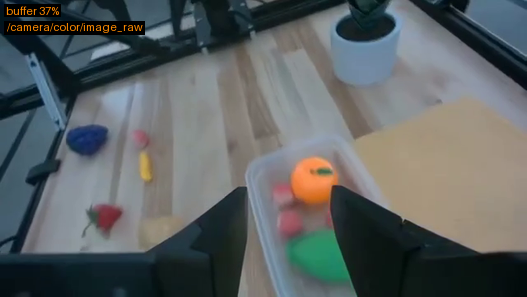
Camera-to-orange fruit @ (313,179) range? 286mm
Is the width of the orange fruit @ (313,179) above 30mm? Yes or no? yes
